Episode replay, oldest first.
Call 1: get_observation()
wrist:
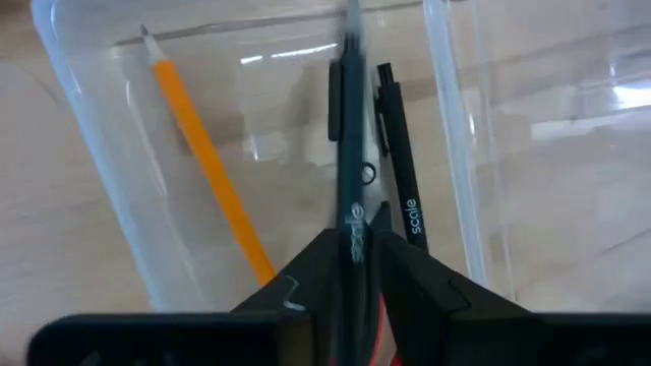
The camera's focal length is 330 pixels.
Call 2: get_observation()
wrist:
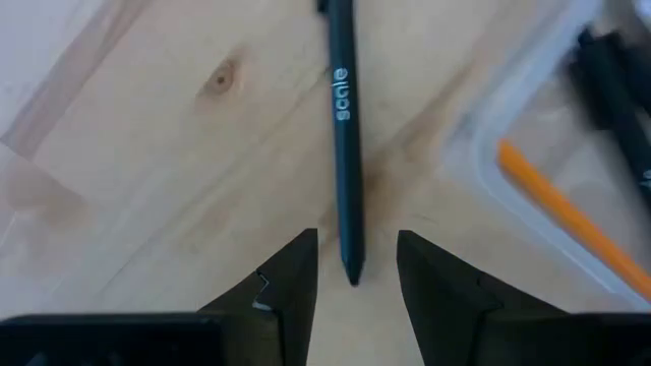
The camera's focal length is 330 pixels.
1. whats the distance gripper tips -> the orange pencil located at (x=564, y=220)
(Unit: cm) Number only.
9.9
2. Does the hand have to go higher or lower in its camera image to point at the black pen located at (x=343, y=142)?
up
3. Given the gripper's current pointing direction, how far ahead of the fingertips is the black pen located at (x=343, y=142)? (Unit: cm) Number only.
2.7
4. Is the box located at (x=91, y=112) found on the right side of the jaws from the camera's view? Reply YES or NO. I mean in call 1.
NO
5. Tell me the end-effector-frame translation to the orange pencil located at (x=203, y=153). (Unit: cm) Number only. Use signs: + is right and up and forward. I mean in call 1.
-6.3, +2.1, +3.8
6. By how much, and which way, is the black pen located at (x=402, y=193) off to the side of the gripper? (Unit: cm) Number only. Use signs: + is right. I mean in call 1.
+2.4
